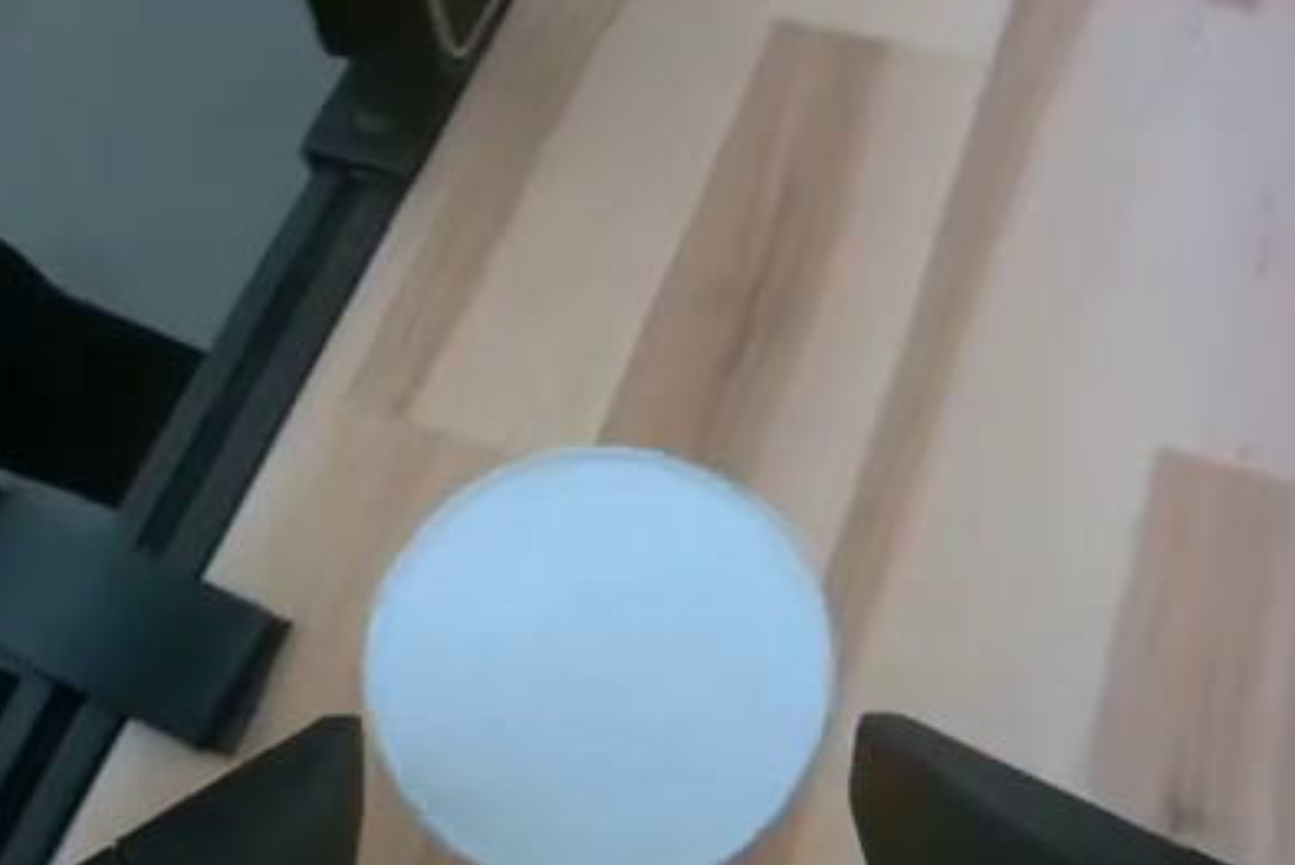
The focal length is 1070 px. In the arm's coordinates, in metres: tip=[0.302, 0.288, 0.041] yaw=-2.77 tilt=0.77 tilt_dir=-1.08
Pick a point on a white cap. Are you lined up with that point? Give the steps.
White cap: pixel (596, 669)
Going straight down, the gripper lands at: (611, 754)
Gap right in the image ~ -0.002 m
Gap up in the image ~ 0.007 m
Image right, in the arm's axes = (cos(yaw), sin(yaw)) = (cos(-2.77), sin(-2.77)) = (-0.932, -0.363)
Image up, in the arm's axes = (-sin(yaw), cos(yaw)) = (0.363, -0.932)
Move = gap right * image right + gap up * image up = -0.002 * (-0.932, -0.363) + 0.007 * (0.363, -0.932) = (0.004, -0.006) m
New position = tip + move = (0.302, 0.288) + (0.004, -0.006) = (0.306, 0.282) m
Distance to move = sqrt(0.004**2 + (-0.006)**2) = 0.007 m
Lined up (within 0.02 m)? 0.007 < 0.02, so yes
